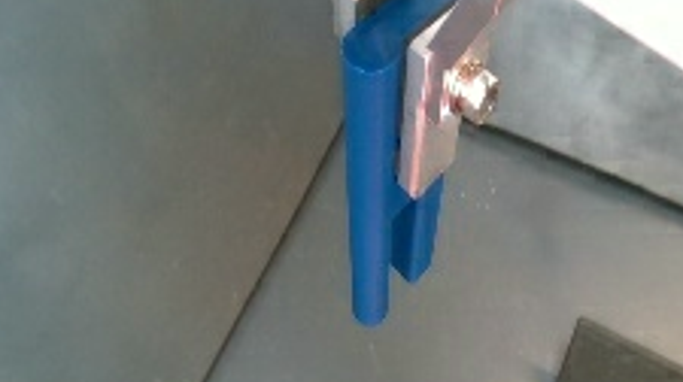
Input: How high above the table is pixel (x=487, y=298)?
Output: ~0.0 cm.
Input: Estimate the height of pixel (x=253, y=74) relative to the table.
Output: ~6.4 cm.
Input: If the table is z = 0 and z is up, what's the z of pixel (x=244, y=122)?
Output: ~5.5 cm.
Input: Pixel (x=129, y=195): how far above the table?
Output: ~7.8 cm.
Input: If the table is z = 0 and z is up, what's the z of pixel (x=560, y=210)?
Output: ~0.0 cm.
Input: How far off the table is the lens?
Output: ~30.1 cm.
